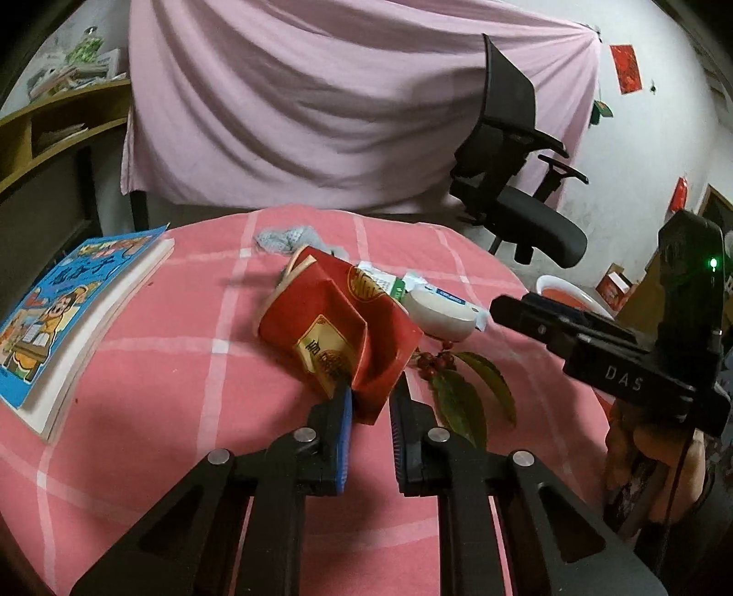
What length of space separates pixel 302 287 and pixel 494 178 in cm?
64.7

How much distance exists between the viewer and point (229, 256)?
0.680 feet

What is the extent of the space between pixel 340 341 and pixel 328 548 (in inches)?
3.54

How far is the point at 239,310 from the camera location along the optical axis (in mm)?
165

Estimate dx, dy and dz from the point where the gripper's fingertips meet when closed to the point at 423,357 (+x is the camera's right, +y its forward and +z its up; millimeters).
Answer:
(34, 38, 5)

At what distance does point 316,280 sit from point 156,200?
111.7 cm

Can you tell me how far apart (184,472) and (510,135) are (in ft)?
2.493

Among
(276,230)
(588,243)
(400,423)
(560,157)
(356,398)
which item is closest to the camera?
(400,423)

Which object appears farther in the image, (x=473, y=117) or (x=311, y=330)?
(x=473, y=117)

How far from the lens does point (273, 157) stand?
0.775m

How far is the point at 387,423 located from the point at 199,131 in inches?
37.49

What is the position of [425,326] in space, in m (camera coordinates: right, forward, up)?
(0.041, 0.195, -0.012)

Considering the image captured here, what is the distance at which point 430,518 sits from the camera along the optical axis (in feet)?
0.324

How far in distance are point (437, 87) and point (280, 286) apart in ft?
3.234

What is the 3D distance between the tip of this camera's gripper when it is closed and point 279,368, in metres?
0.048

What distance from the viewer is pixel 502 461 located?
6.7 cm

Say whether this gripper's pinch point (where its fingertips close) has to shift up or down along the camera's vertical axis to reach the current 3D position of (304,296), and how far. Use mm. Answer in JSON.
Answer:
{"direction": "up", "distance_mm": 41}

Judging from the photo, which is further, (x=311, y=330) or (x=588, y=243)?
(x=588, y=243)

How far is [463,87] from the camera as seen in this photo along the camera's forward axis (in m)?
0.715

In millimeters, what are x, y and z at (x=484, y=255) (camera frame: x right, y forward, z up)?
(150, 335, 69)

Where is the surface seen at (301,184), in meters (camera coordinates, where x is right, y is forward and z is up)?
(-0.222, 0.865, 0.420)

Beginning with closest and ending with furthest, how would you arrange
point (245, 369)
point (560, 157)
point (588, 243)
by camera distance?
point (245, 369), point (560, 157), point (588, 243)

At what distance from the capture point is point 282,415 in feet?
0.405

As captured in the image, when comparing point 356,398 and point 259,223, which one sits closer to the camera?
point 356,398

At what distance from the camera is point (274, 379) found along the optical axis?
0.137 meters

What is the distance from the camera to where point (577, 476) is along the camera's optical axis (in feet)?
0.416

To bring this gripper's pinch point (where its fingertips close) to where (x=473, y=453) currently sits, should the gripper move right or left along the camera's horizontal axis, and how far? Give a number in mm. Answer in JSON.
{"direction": "right", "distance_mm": 30}
